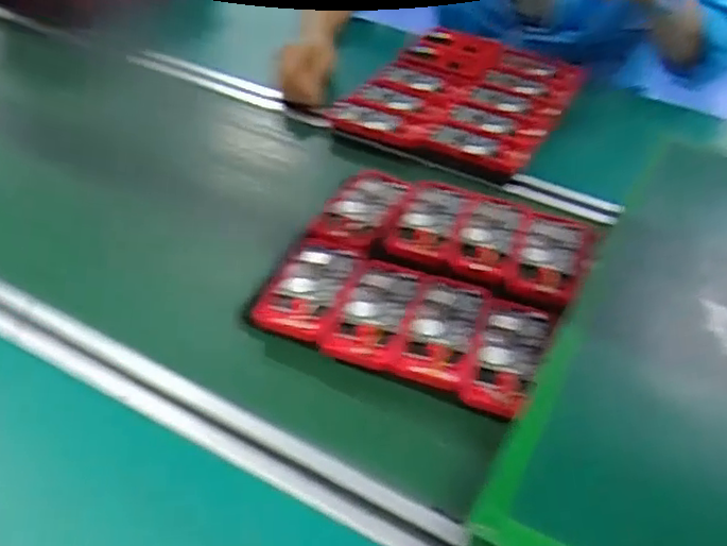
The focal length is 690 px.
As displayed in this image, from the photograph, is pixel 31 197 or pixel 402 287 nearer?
pixel 402 287

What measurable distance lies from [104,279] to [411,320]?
757mm

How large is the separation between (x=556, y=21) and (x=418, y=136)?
1.321ft

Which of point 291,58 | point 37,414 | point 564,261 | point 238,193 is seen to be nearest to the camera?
point 37,414

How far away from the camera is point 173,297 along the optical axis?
1.194 meters

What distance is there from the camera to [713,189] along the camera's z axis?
44.51 inches

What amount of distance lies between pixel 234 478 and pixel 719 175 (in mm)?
942

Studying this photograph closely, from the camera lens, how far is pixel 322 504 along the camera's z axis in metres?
0.530

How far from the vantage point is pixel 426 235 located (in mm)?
725

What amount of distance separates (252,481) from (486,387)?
0.681 feet

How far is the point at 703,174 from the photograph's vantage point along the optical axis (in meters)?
1.163

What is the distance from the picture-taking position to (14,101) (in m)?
1.175

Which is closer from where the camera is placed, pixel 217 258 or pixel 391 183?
pixel 391 183

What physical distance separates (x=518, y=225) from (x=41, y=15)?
95.8 centimetres

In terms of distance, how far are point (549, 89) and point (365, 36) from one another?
372 millimetres

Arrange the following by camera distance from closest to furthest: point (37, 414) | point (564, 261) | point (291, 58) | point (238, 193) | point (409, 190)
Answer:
point (37, 414) → point (564, 261) → point (409, 190) → point (291, 58) → point (238, 193)

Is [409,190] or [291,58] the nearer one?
[409,190]

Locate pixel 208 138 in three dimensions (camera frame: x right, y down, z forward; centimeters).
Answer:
(-25.4, -22.0, 112.8)

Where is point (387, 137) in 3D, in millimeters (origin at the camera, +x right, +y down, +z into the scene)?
(31, -174, 885)

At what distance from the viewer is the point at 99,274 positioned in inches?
47.32

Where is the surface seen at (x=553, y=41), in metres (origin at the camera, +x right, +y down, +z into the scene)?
(0.318, -0.387, 1.153)

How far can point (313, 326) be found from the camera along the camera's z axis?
0.617 metres

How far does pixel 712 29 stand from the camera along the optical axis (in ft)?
3.626
